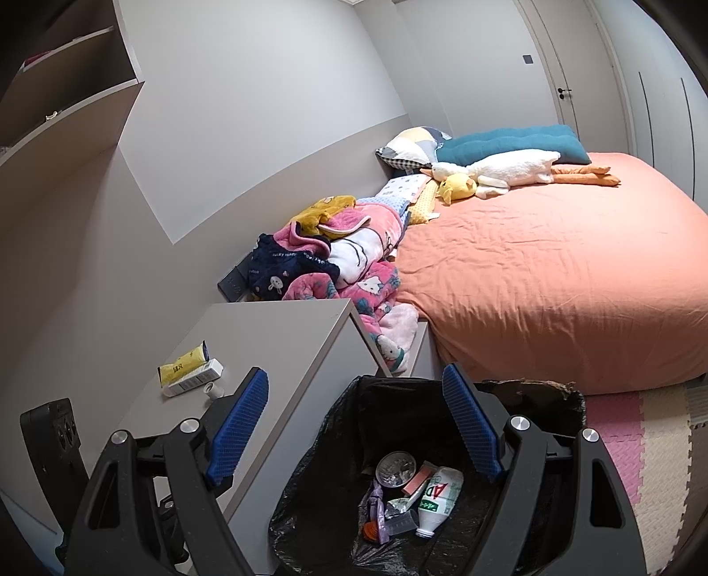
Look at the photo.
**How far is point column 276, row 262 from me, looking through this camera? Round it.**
0.74 metres.

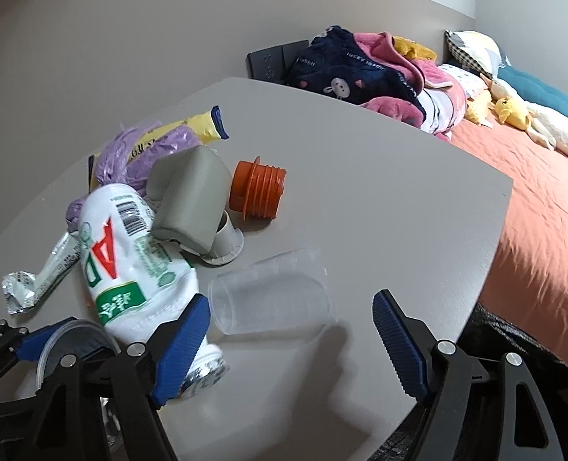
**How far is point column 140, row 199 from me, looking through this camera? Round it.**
0.16 metres.

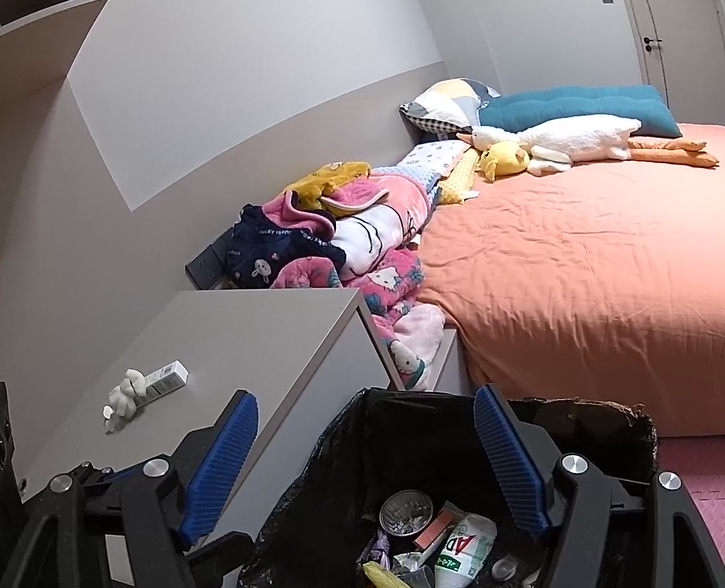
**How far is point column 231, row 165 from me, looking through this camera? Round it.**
0.86 metres.

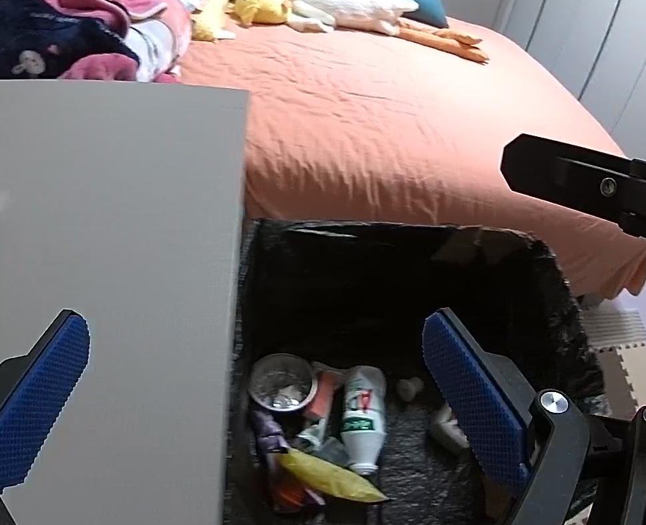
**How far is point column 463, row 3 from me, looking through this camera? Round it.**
2.59 metres.

